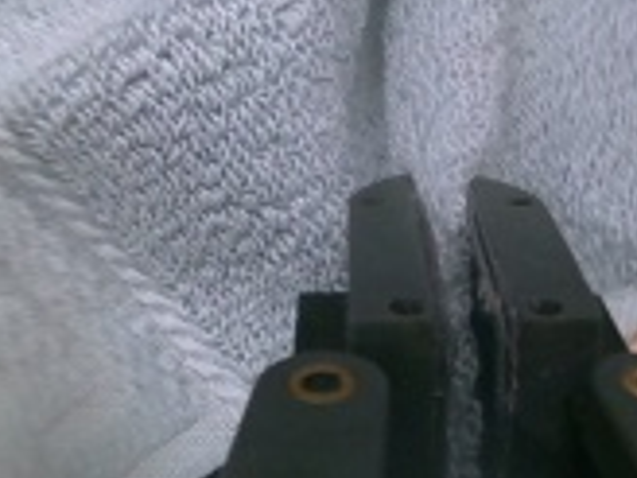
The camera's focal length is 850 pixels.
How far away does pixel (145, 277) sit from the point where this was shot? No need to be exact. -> 0.13 m
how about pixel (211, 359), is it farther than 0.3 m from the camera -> No
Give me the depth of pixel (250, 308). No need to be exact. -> 0.12 m
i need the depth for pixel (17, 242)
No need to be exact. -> 0.14 m
